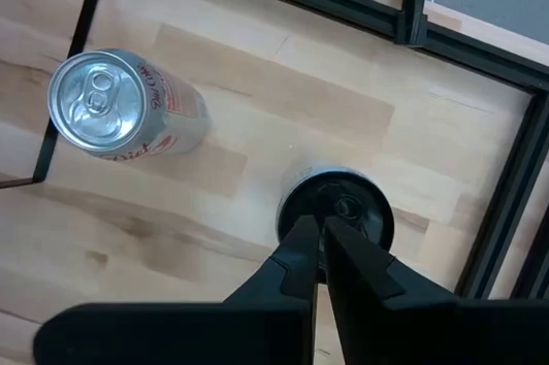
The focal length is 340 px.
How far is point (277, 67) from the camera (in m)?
0.301
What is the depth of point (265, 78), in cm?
30.2
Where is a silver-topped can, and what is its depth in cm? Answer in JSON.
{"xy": [128, 112], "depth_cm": 18.6}
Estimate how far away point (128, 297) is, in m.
0.320
